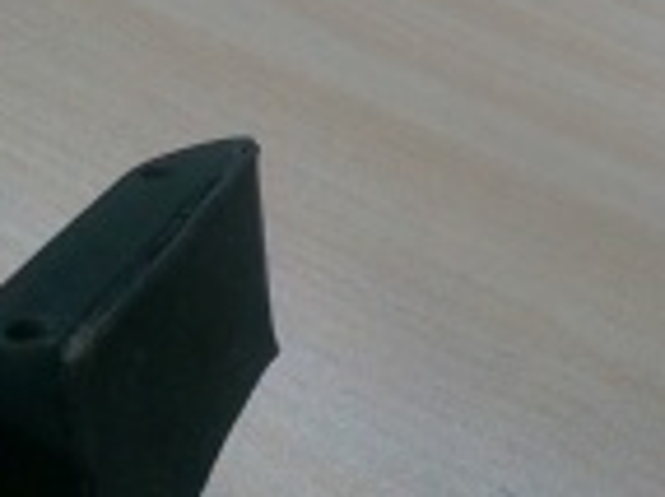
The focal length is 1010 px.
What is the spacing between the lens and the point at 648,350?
13.5cm

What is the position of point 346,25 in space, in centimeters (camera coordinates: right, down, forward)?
(0.3, -4.1, 18.6)

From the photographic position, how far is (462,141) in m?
0.164

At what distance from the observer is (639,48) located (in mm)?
171

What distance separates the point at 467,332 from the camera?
14.2cm

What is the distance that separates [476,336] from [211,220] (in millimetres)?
63

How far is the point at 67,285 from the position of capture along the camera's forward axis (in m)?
0.074

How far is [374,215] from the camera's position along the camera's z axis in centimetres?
15.7

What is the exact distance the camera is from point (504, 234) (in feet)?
0.495

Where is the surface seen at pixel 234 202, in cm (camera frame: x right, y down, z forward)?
(-0.8, -0.4, 9.2)

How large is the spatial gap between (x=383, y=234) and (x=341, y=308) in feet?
0.046

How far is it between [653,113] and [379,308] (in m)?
0.057

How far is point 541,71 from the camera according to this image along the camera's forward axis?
0.171 meters

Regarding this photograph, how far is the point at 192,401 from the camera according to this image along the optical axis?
0.278 ft

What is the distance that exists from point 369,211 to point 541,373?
0.039 metres

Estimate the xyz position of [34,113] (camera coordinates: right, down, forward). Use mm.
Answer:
(-49, -23, 183)
